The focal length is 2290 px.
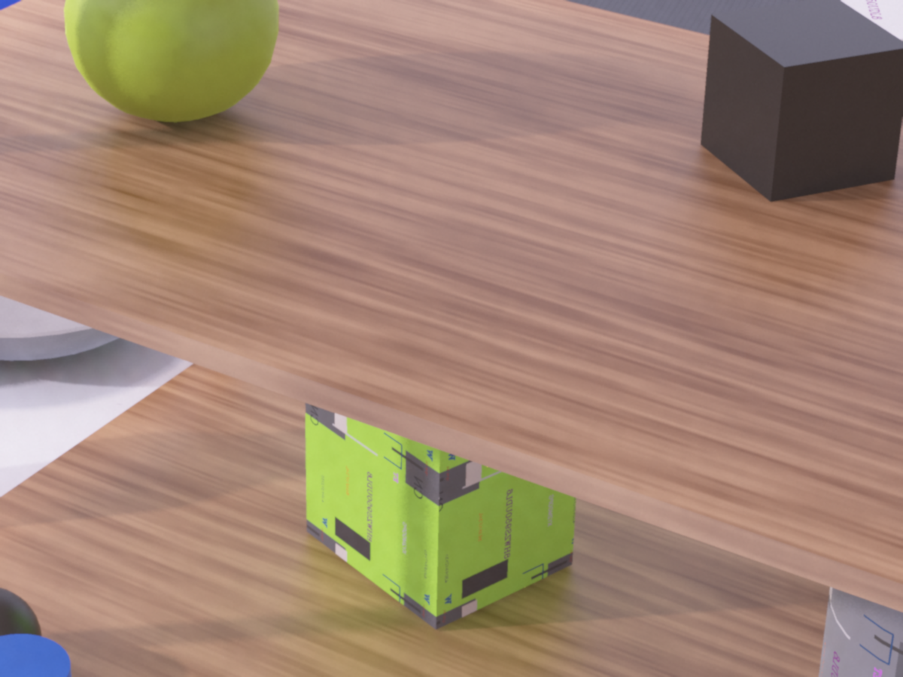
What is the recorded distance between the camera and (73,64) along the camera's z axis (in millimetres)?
753

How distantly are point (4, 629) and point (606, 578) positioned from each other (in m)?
0.220

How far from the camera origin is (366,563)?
0.826 metres

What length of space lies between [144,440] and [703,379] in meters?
0.373

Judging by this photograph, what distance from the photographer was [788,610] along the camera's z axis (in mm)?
818

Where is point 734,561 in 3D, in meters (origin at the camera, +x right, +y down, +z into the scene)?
(0.104, 0.082, 0.844)

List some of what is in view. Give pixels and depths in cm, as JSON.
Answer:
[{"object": "cube", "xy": [803, 98], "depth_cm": 66.1}]

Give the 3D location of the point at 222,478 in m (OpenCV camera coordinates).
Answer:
(-0.088, 0.054, 0.884)

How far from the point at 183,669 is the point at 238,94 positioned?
20.6 centimetres

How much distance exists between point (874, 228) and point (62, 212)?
234mm

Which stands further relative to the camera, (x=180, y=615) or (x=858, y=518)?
(x=180, y=615)

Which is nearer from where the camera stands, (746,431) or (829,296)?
(746,431)

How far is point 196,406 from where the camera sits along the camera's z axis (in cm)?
93.0

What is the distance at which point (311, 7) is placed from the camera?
0.801 meters

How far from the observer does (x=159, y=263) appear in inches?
24.92

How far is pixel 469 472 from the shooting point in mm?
780

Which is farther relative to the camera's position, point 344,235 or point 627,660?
point 627,660

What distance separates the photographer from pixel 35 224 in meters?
0.652
